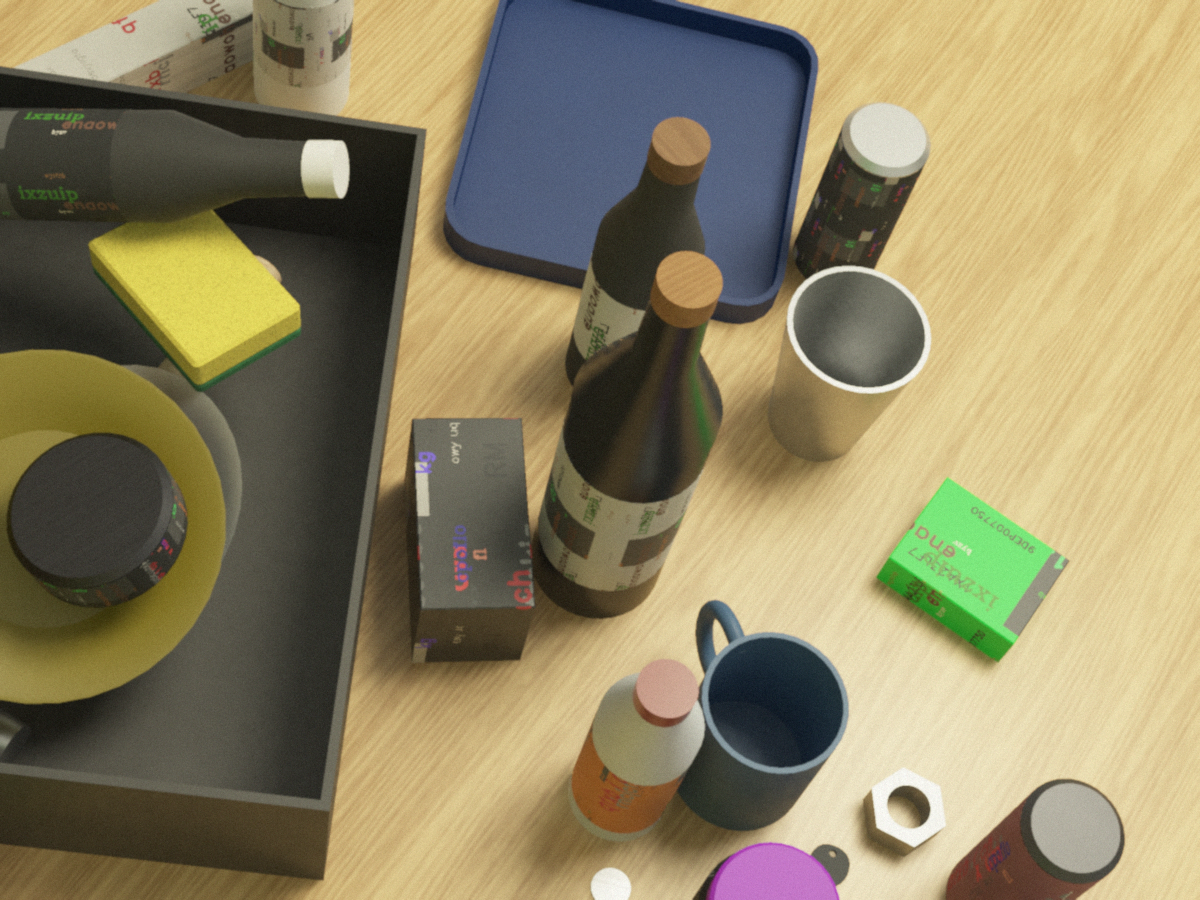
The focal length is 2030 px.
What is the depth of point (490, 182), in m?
1.28
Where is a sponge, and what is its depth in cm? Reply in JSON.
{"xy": [196, 294], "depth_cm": 108.3}
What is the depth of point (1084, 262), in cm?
132.0
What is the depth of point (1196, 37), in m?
1.42
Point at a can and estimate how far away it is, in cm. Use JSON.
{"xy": [97, 520], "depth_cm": 100.8}
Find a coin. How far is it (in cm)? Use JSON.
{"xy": [610, 885], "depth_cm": 108.3}
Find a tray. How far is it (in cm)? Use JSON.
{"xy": [599, 119], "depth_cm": 131.4}
